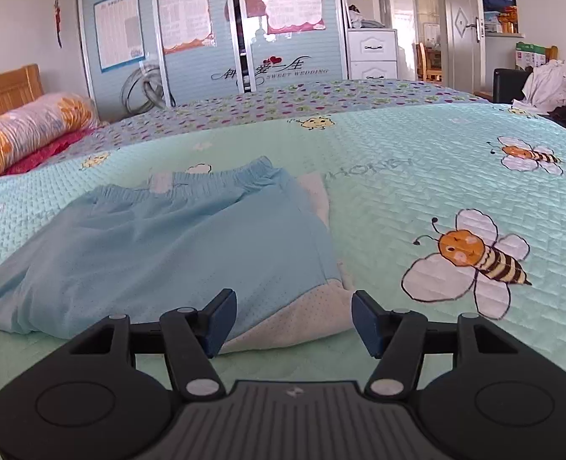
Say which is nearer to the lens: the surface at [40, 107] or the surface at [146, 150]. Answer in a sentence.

Of the surface at [40, 107] and the surface at [146, 150], the lower depth value goes to the surface at [146, 150].

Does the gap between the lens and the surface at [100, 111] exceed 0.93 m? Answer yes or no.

Yes.

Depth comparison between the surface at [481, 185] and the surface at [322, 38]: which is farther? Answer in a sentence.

Given the surface at [481, 185] and the surface at [322, 38], the farther one from the lens is the surface at [322, 38].

